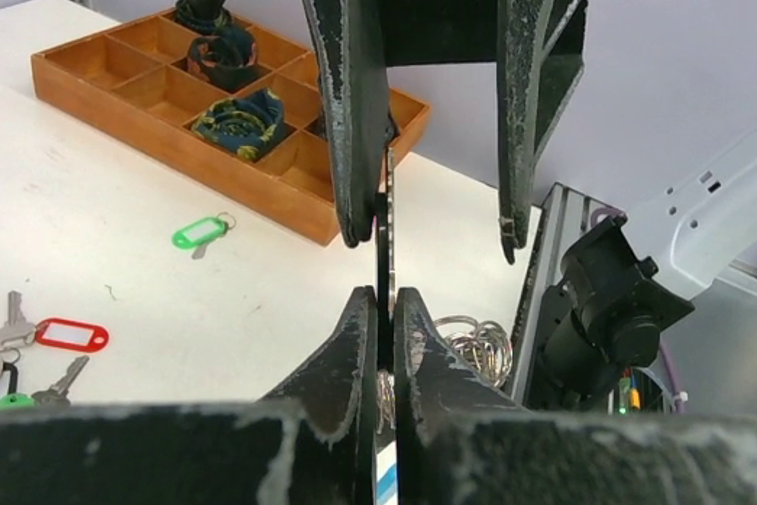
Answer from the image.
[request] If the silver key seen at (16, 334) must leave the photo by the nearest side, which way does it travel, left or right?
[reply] left
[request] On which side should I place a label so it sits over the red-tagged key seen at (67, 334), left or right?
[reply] left
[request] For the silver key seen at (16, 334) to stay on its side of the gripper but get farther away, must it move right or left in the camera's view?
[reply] left
